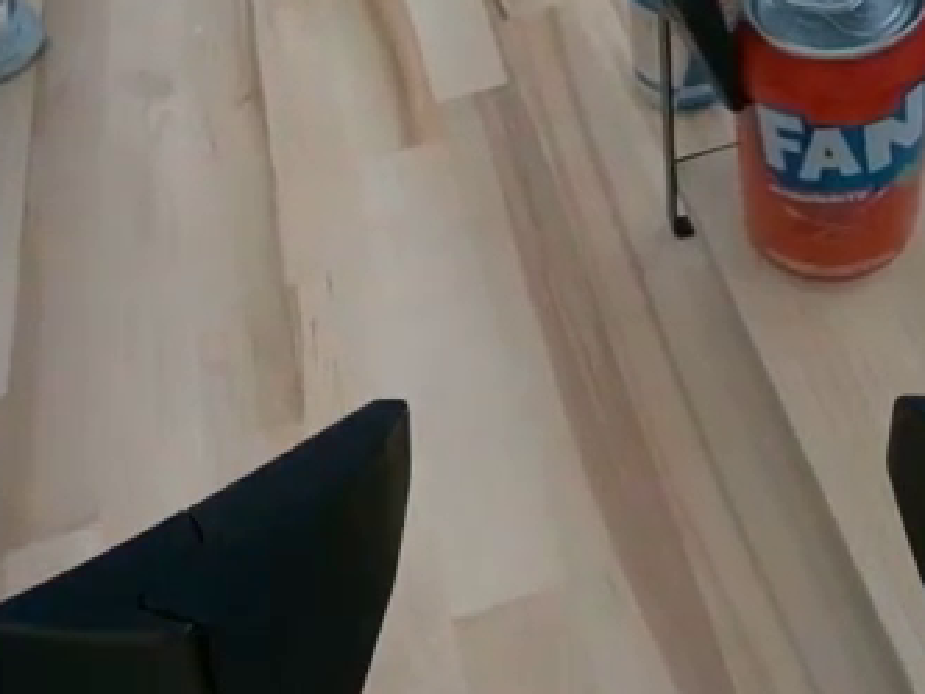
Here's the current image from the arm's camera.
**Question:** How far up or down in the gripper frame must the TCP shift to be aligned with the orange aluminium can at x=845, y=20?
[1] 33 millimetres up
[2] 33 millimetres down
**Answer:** [1]

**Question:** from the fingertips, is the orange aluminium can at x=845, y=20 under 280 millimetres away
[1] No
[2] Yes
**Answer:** [2]

